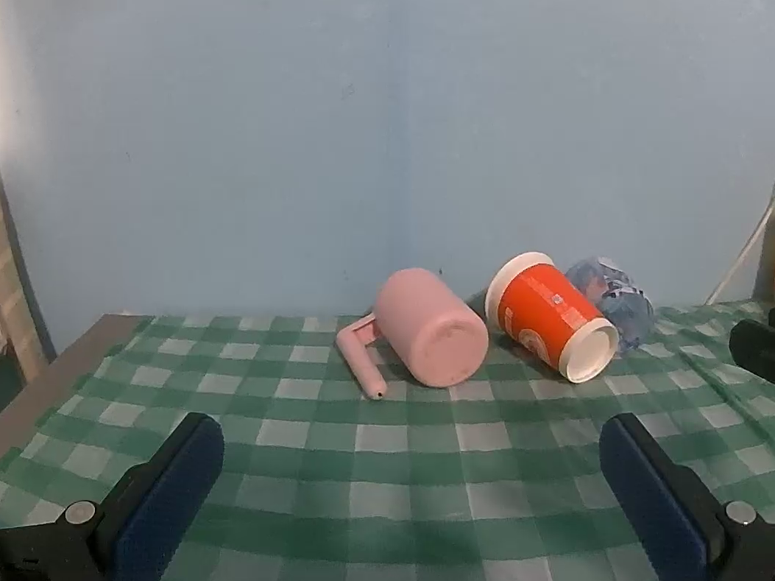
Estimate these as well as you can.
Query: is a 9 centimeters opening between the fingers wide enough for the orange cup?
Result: yep
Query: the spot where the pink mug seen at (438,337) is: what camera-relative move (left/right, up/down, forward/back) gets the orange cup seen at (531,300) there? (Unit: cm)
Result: left by 8.6 centimeters, down by 2.6 centimeters and back by 4.2 centimeters
